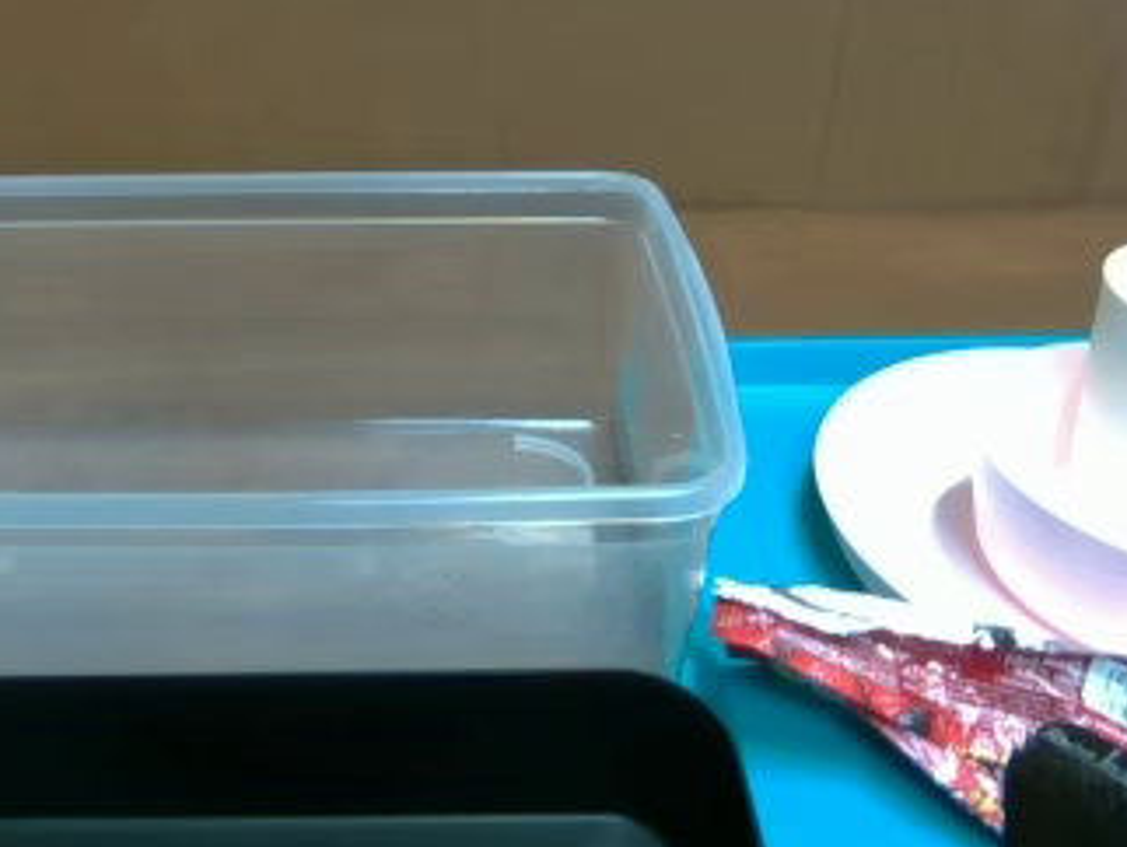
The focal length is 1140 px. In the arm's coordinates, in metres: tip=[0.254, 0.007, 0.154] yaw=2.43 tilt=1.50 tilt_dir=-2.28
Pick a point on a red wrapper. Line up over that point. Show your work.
Red wrapper: at (950, 684)
Going straight down, the gripper lands: below the image
Error right in the image ≈ 0.119 m
Error up in the image ≈ 0.139 m
Image right, in the arm's axes = (cos(yaw), sin(yaw)) = (cos(2.43), sin(2.43)) = (-0.757, 0.653)
Image up, in the arm's axes = (-sin(yaw), cos(yaw)) = (-0.653, -0.757)
Move = error right × image right + error up × image up = 0.119 × (-0.757, 0.653) + 0.139 × (-0.653, -0.757) = (-0.181, -0.028) m
Goal = tip + move = (0.254, 0.007) + (-0.181, -0.028) = (0.073, -0.021) m
Distance to move = √((-0.181)² + (-0.028)²) = 0.183 m
Lined up to begin with (within 0.02 m)? 0.183 ≥ 0.02, so no
